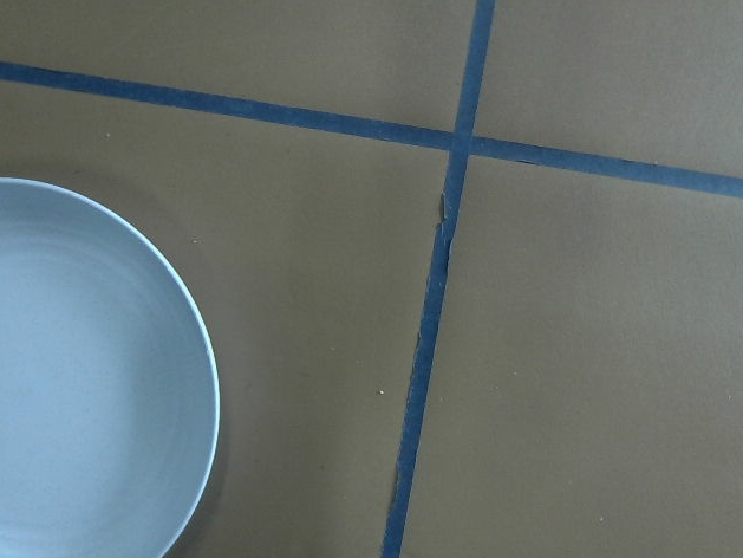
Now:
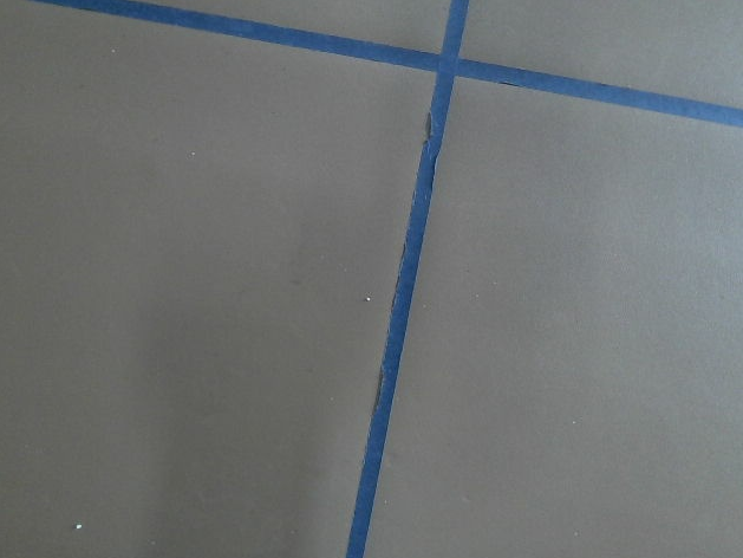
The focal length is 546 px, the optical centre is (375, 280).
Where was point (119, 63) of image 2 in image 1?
[115, 148]
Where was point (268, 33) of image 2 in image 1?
[271, 114]
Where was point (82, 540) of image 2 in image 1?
out of view
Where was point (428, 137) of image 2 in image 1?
[441, 221]
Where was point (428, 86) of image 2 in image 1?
[441, 167]
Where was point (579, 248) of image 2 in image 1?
[604, 335]
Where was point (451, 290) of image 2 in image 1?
[469, 381]
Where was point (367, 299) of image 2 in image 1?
[381, 392]
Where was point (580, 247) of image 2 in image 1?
[605, 334]
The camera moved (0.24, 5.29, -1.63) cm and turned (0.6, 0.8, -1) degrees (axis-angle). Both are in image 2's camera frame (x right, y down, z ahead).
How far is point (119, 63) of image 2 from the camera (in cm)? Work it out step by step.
Match in image 1: (115, 148)
Lens distortion: small
Without the rotation = (115, 148) rotated by (-0.6, -0.8, 1) degrees = (109, 149)
Shift in y = 149 − 63 = 86 px
Pixels from centre = 149 − 280 = -131 px
Depth = (focal length × move down − pixels from centre × move ahead) ÷ shift = (546 × 5.29 − (-131) × (-1.63)) ÷ 86 = (2888.34 − 213.53) ÷ 86 = 2674.81 ÷ 86 = 31.1 cm
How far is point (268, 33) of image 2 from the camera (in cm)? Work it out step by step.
Match in image 1: (271, 114)
Lens distortion: small
Without the rotation = (271, 114) rotated by (-0.6, -0.8, 1) degrees = (266, 118)
Shift in y = 118 − 33 = 85 px
Pixels from centre = 118 − 280 = -162 px
Depth = (focal length × move down − pixels from centre × move ahead) ÷ shift = (546 × 5.29 − (-162) × (-1.63)) ÷ 85 = (2888.34 − 264.06) ÷ 85 = 2624.28 ÷ 85 = 30.9 cm
